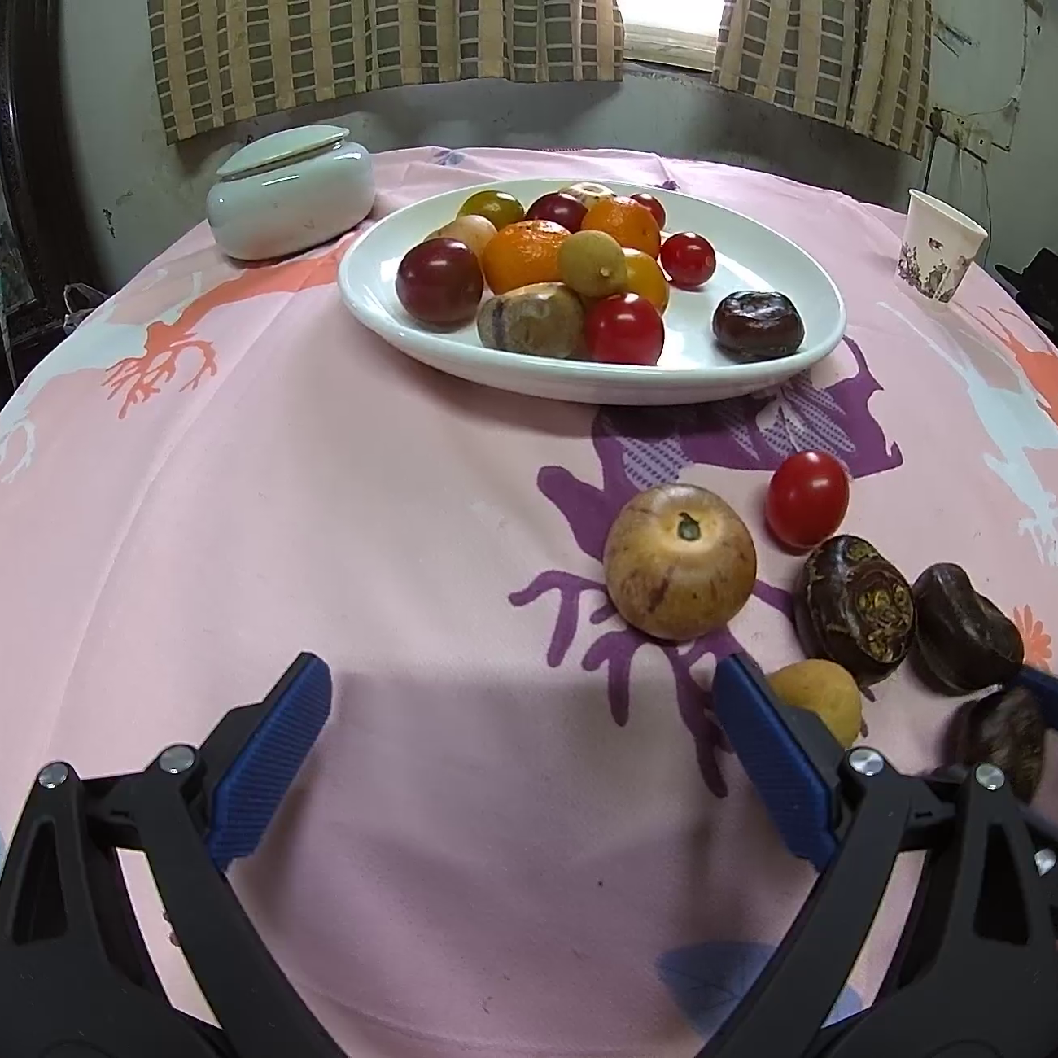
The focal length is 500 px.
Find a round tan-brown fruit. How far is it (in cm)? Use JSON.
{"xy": [680, 553], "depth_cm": 11.4}
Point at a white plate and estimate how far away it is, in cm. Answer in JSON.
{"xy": [693, 373], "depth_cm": 14.4}
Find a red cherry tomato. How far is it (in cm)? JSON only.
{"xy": [806, 501], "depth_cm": 13.1}
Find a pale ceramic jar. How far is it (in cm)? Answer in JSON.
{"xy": [296, 189], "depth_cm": 26.7}
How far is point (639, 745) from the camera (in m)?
0.113
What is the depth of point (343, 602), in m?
0.137
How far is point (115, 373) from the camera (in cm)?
21.9
